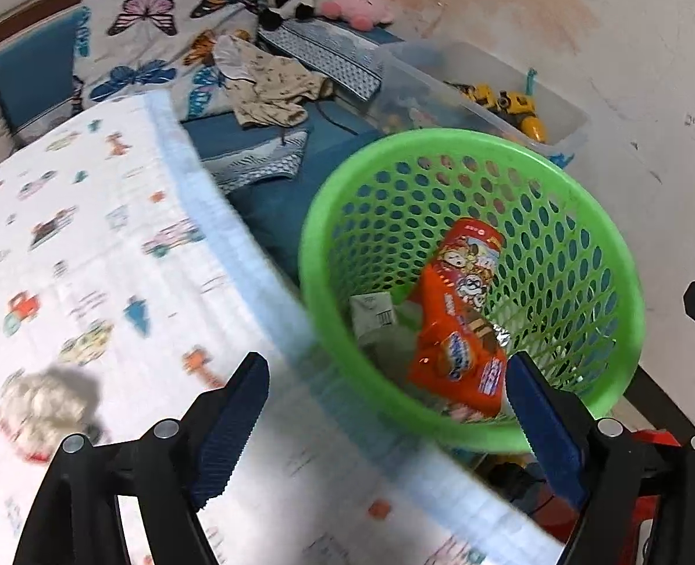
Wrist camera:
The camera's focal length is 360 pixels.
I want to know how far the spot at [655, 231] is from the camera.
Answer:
0.617 m.
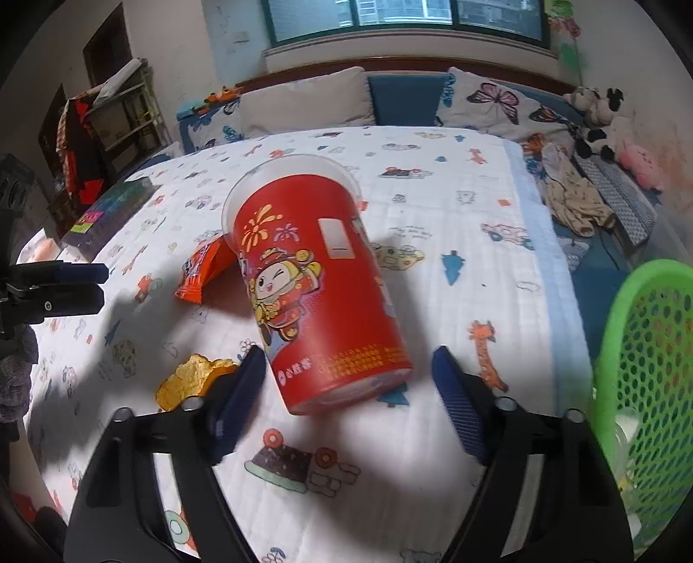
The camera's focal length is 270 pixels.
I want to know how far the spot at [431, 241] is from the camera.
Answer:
0.200 m.
